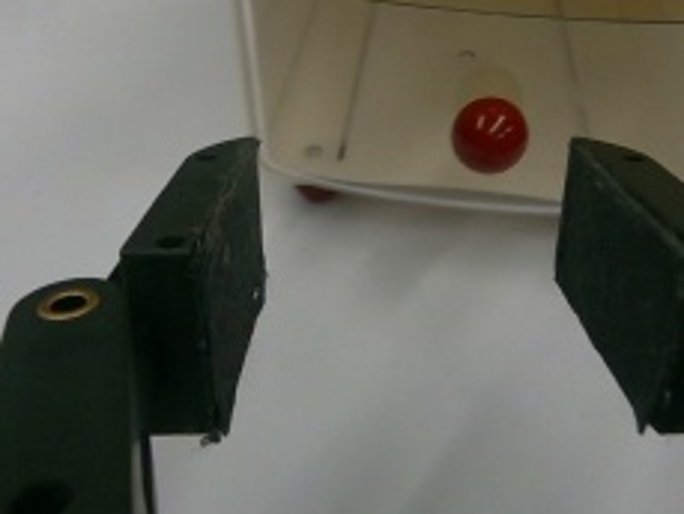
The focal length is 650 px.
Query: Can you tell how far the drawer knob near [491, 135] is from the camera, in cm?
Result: around 14.8 cm
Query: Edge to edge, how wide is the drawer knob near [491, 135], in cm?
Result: around 1.7 cm
